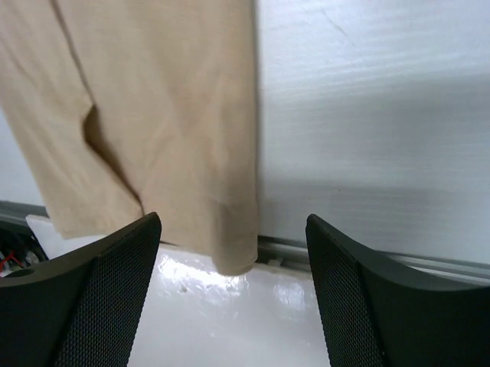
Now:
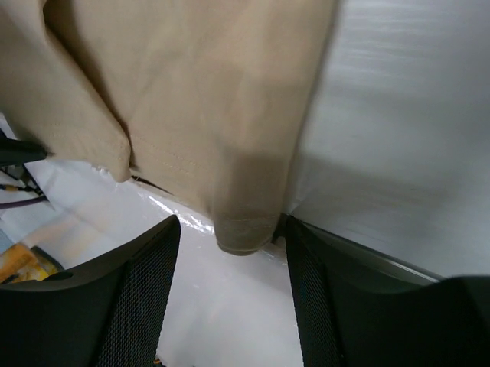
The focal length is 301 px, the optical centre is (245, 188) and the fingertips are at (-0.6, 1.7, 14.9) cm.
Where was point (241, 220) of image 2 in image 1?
[230, 242]
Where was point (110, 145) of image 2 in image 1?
[126, 214]
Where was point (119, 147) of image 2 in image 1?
[133, 213]
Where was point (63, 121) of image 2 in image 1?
[88, 203]
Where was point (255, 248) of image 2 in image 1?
[246, 263]
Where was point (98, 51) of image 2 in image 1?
[117, 147]
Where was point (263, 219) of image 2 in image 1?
[246, 238]
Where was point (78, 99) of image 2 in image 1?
[101, 183]
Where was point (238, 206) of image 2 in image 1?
[226, 231]
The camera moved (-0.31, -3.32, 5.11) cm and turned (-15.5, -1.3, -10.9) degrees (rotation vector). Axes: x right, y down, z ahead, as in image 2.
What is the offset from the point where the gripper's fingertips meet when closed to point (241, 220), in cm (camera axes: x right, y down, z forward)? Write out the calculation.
Same point in image 1: (230, 242)
Lens distortion: small
With the camera's turn undone = (230, 242) rotated by (15.5, 1.3, 10.9) degrees = (235, 157)
Shift in y = 157 - 220 = -63 px
Pixels from centre = 157 - 188 = -31 px
Depth = (focal length × move down - pixels from centre × move ahead) / shift = (301 × (-3.32) - (-31) × 5.11) / (-63) = (-999.32 - (-158.41)) / (-63) = -840.91 / (-63) = 13.3 cm
Right of the camera = (x - centre x) × depth / focal length = (241 - 245) × 13.3 / 301 = -0.2 cm
Down from the camera = (y - centre y) × depth / focal length = (220 - 188) × 13.3 / 301 = 1.4 cm
From the fingertips = (right, down, depth) - fingertips = (-0.2, 1.4, 13.3) - (-0.6, 1.7, 14.9) = (0.4, -0.3, -1.6) cm
Between the fingers? maybe
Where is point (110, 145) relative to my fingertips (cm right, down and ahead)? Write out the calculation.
Same point in image 1: (126, 214)
Lens distortion: small
With the camera's turn undone = (126, 214) rotated by (15.5, 1.3, 10.9) degrees = (136, 110)
Shift in y = 110 - 145 = -35 px
Pixels from centre = 110 - 188 = -78 px
Depth = (focal length × move down - pixels from centre × move ahead) / shift = (301 × (-3.32) - (-78) × 5.11) / (-35) = (-999.32 - (-398.58)) / (-35) = -600.74 / (-35) = 17.2 cm
Right of the camera = (x - centre x) × depth / focal length = (110 - 245) × 17.2 / 301 = -7.7 cm
Down from the camera = (y - centre y) × depth / focal length = (145 - 188) × 17.2 / 301 = -2.5 cm
From the fingertips = (right, down, depth) - fingertips = (-7.7, -2.5, 17.2) - (-0.6, 1.7, 14.9) = (-7.1, -4.2, 2.3) cm
Between the fingers? no
